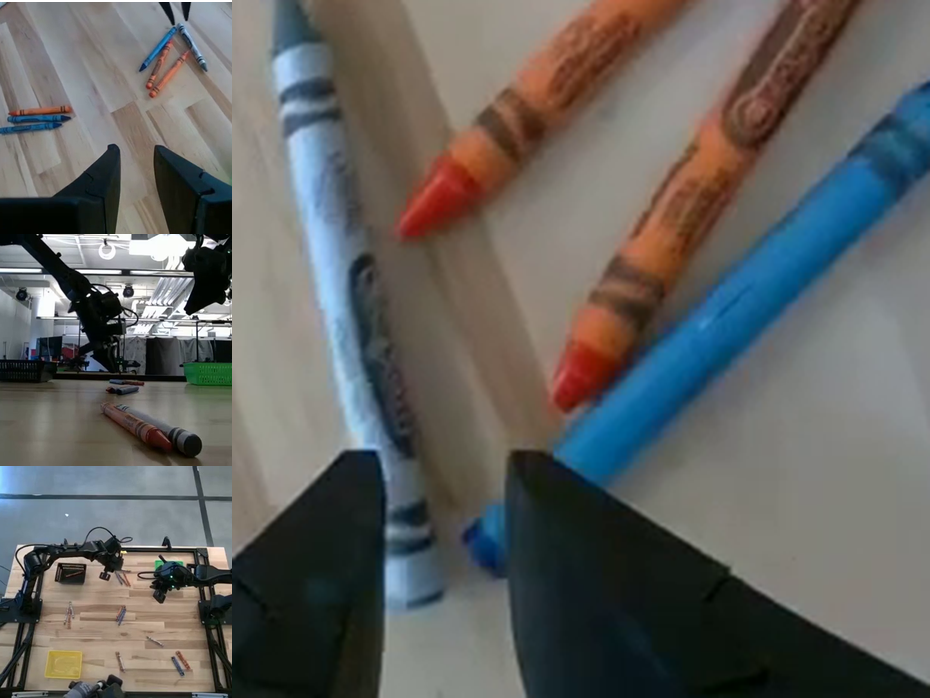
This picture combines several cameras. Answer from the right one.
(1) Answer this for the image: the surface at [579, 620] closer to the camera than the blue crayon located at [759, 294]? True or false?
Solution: true
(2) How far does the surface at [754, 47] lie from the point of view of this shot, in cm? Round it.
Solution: 14 centimetres
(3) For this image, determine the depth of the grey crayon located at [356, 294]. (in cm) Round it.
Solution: 13 centimetres
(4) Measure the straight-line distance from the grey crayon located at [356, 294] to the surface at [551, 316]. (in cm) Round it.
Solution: 3 centimetres
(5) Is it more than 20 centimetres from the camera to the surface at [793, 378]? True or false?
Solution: false
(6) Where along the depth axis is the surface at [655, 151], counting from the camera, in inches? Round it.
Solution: 5 inches
